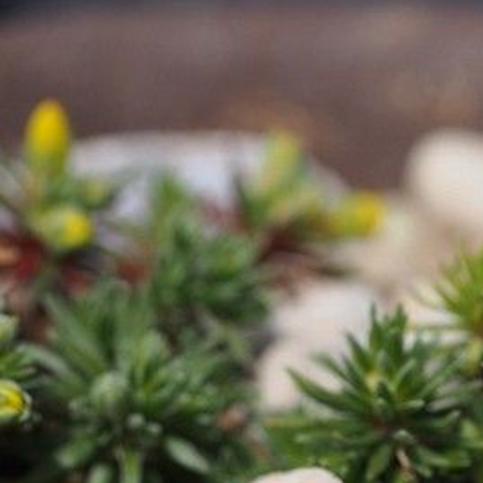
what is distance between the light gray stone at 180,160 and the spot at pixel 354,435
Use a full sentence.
The estimated distance from the spot at pixel 354,435 to the light gray stone at 180,160 is 3 in.
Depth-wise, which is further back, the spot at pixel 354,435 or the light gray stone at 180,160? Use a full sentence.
From the camera's viewpoint, the farther of the spot at pixel 354,435 and the light gray stone at 180,160 is the light gray stone at 180,160.
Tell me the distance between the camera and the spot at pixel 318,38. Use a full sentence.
The estimated depth of the spot at pixel 318,38 from the camera is 15 in.
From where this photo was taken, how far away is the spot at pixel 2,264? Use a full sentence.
The camera depth at the spot at pixel 2,264 is 12 in.
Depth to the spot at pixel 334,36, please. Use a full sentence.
The spot at pixel 334,36 is at a depth of 15 in.
